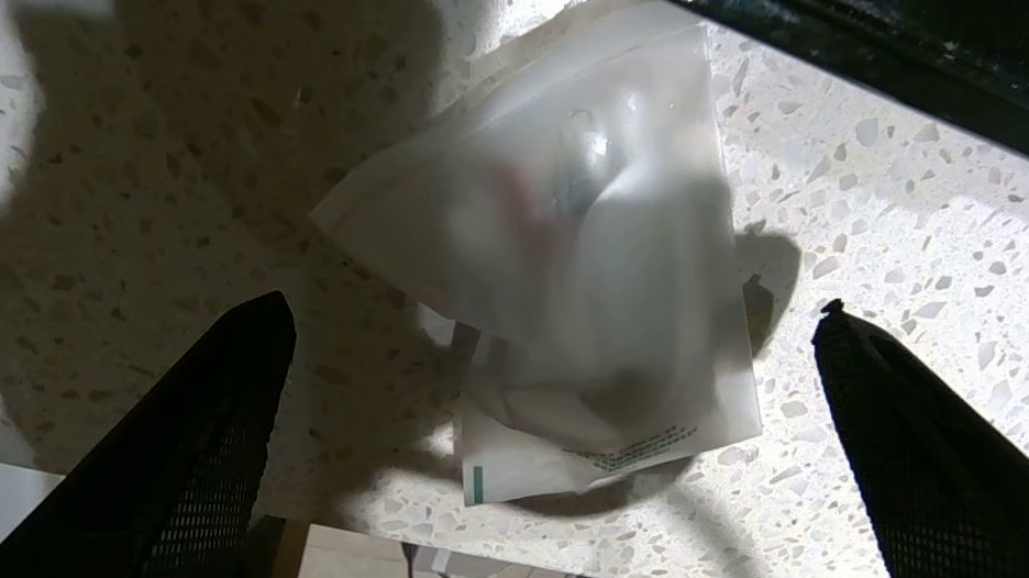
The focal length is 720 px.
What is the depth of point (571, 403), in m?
0.135
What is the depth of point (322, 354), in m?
0.145
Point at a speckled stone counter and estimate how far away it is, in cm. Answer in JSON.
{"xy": [949, 245], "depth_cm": 13.9}
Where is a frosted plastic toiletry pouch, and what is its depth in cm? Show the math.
Location: (579, 288)
Edge pixels: (486, 55), (622, 476)
Size in pixels = √((622 - 486)² + (476 - 55)²) = 442 px
Real size ≈ 8.3 cm
Depth = focal length · real size / size in pixels = 720 · 8.3 / 442 = 13.5 cm
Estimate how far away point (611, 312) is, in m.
0.127
